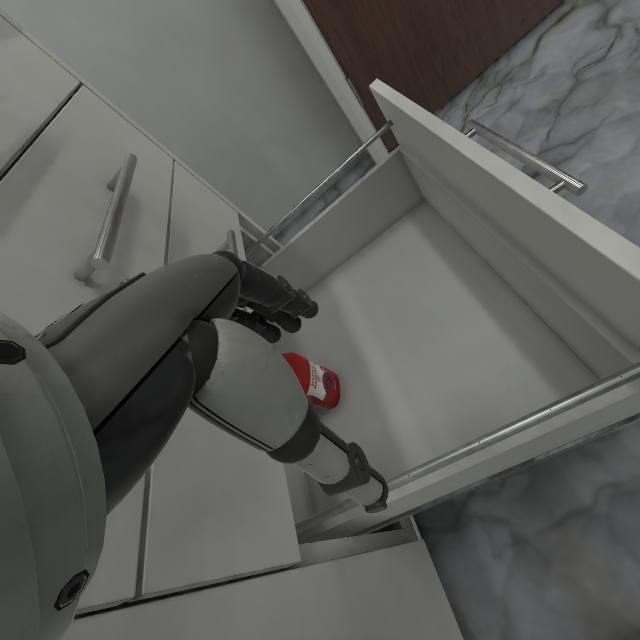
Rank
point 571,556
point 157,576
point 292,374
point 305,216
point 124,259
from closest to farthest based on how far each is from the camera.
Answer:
1. point 292,374
2. point 157,576
3. point 124,259
4. point 571,556
5. point 305,216

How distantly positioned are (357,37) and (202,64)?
0.448m

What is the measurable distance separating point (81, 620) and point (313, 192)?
626 mm

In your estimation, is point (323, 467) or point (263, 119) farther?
point (263, 119)

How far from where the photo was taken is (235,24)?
872 mm

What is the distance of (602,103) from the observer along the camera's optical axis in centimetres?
74.7

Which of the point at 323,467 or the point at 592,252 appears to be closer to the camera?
the point at 323,467

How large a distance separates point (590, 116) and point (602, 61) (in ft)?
0.590

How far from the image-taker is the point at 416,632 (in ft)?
1.121

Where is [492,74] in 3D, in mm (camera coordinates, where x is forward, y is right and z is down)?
(1002, 547, -778)

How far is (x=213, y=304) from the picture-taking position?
86 mm

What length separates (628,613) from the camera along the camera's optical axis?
1.416 ft

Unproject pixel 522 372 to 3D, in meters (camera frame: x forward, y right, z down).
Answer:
(0.459, 0.294, 0.076)

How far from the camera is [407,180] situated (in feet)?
2.159

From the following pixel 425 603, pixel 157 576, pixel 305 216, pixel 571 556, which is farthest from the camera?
pixel 305 216

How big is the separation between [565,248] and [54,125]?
1.781 ft

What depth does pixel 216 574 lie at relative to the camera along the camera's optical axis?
21.4cm

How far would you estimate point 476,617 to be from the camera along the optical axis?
1.704 ft

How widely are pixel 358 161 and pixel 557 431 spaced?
1.192 meters

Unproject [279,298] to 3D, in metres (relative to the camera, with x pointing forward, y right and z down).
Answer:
(0.145, -0.019, -0.010)

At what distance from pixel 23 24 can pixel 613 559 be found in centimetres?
160.4

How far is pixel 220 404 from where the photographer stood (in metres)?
0.075

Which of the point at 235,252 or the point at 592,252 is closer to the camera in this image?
the point at 592,252
